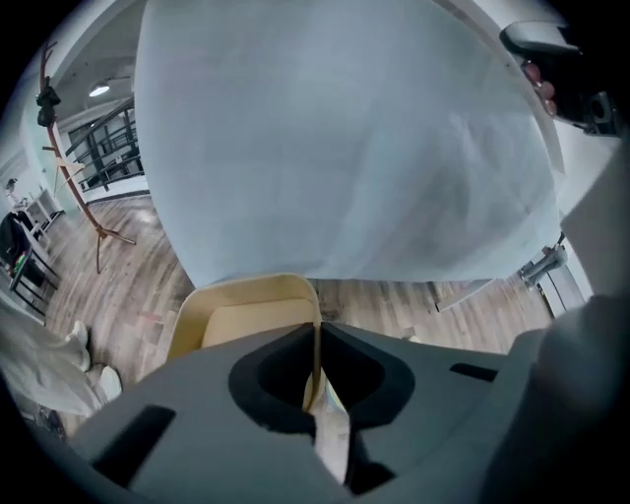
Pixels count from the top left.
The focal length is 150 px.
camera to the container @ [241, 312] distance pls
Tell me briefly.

Estimated at 14.9 cm.

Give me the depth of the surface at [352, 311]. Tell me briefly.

68.8 cm.

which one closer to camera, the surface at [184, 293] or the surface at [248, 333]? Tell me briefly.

It looks like the surface at [248, 333] is nearer.

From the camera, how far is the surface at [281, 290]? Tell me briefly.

That's 14.6 cm.

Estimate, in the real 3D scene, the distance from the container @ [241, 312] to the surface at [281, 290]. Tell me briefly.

5.5 cm or so.

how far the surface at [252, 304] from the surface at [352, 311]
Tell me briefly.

approx 64.1 cm

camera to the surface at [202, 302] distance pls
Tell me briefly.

Around 14.8 cm.

